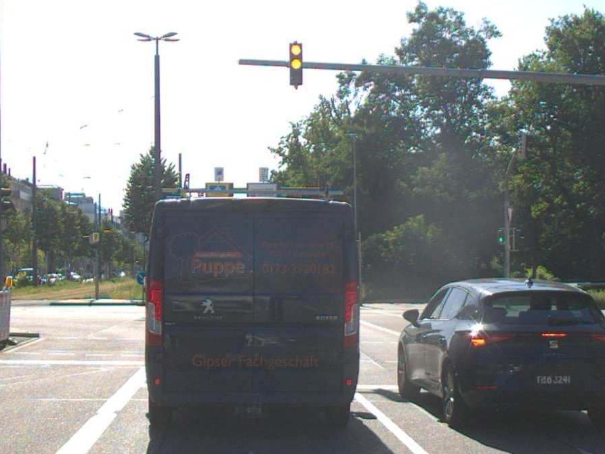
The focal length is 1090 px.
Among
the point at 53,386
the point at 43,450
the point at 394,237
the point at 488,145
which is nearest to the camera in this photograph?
the point at 43,450

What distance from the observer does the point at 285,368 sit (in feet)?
33.1

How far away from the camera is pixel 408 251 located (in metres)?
58.2

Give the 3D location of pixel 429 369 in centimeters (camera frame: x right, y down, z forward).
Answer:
(143, 154, 1235)

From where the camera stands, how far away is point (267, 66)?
22747 mm

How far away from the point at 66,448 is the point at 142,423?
171 centimetres

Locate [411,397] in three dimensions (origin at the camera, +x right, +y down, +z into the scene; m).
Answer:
(1.36, 2.02, 13.57)

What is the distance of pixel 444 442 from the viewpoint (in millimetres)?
9810

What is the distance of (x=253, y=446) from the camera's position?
379 inches

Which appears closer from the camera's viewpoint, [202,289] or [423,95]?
[202,289]

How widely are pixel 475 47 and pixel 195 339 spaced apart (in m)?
64.2

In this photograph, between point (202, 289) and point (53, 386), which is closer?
point (202, 289)

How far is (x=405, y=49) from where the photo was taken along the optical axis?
7440cm

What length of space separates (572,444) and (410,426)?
173 centimetres

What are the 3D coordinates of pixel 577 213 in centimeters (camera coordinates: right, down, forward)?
(1924, -90, 7714)

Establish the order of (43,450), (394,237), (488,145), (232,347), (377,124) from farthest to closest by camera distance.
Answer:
1. (488,145)
2. (377,124)
3. (394,237)
4. (232,347)
5. (43,450)

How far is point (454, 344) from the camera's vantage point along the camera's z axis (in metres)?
11.0

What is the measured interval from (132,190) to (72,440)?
49439 millimetres

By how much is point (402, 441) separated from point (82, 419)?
11.5ft

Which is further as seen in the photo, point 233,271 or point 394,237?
point 394,237

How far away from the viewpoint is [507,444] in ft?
32.1

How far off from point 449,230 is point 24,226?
3335 cm

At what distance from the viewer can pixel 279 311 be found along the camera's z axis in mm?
10181
